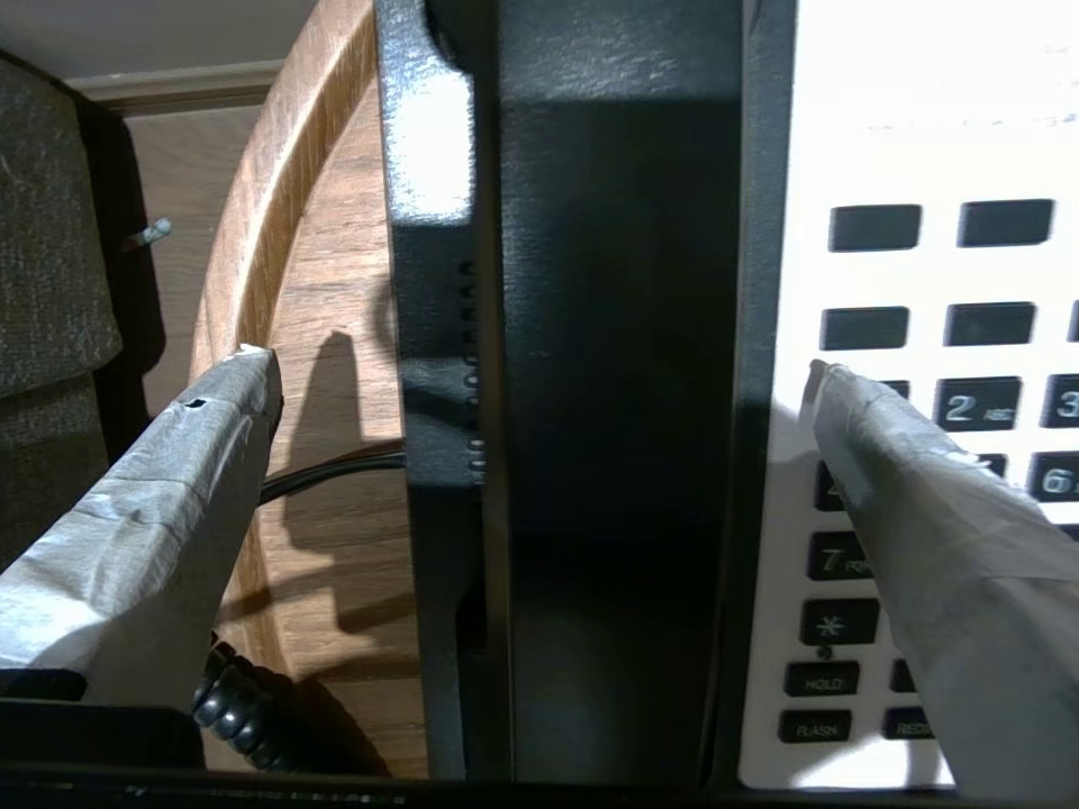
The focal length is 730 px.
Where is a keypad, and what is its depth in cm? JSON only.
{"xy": [1007, 326], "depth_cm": 13.1}
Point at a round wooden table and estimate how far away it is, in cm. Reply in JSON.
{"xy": [322, 337], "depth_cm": 18.0}
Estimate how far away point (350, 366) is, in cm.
18.0
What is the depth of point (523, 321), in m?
0.116
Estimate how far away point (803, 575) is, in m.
0.147
